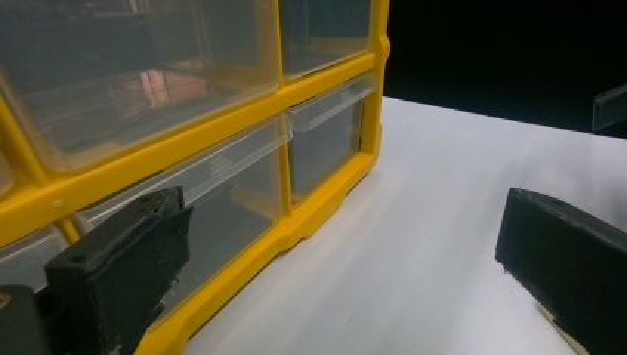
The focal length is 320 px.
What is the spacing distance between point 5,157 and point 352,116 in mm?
231

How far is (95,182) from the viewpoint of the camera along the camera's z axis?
11.3 cm

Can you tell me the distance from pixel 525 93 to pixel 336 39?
36.8cm

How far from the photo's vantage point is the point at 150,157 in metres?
0.129

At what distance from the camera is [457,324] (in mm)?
192

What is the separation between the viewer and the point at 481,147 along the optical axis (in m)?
0.381

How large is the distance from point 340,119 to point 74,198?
198 millimetres

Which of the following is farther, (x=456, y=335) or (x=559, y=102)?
(x=559, y=102)

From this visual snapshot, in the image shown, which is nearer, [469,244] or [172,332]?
[172,332]

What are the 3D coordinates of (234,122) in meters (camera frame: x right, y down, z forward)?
(-0.040, -0.028, 0.162)

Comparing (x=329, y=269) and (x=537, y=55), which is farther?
(x=537, y=55)

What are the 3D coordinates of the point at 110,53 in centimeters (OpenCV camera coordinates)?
(-7.0, -4.2, 10.9)

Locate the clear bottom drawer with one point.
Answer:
(222, 200)

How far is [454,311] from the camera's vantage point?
19.9cm

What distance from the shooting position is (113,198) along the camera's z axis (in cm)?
12.1

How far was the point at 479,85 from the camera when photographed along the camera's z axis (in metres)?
0.478

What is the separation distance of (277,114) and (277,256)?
0.108 metres

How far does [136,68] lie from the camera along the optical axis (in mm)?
118
